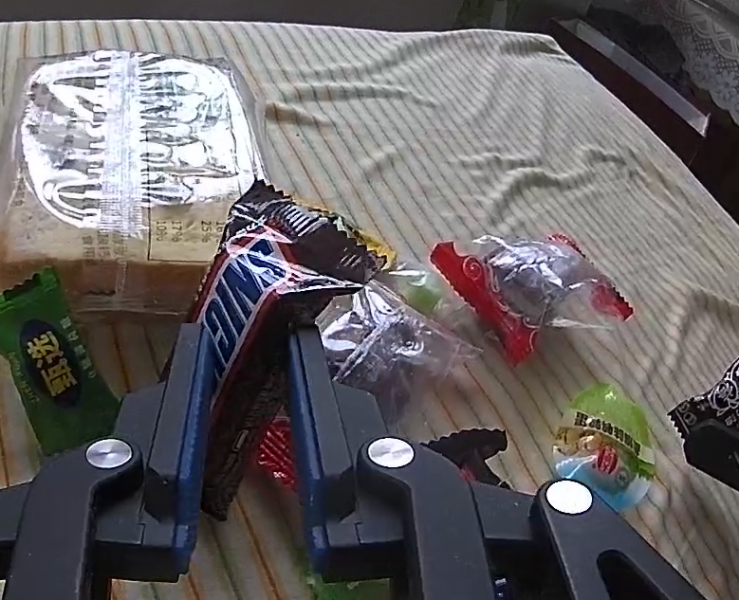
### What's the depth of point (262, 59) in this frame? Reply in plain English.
The depth is 11.2 in.

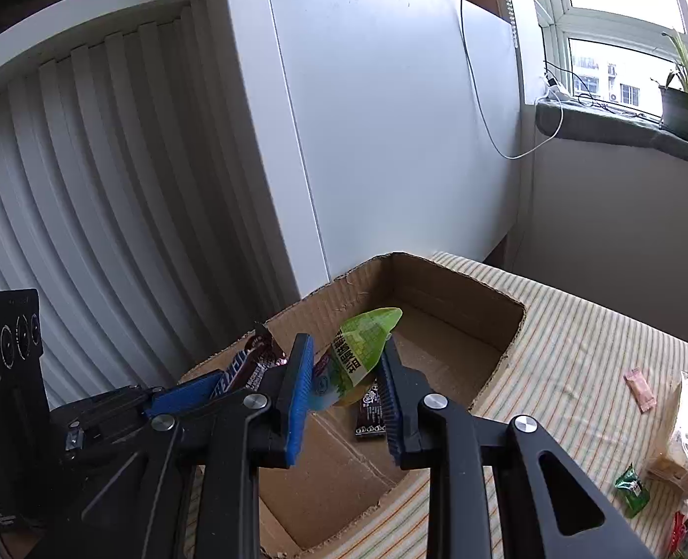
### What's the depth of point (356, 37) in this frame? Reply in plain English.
The depth is 8.6 in.

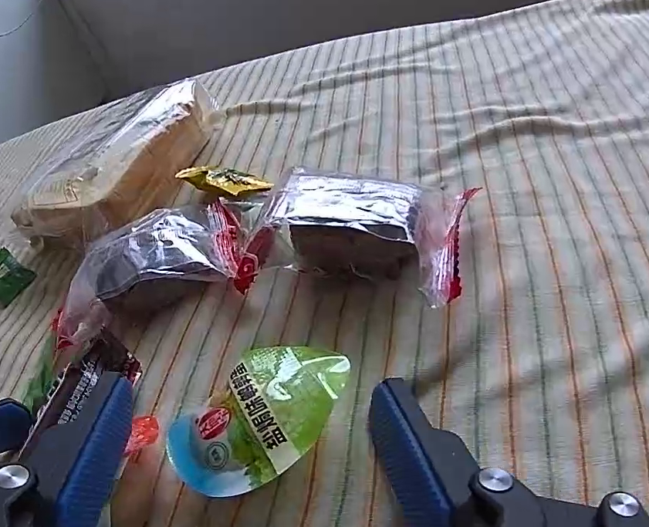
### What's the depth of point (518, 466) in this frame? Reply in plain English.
The depth is 4.1 in.

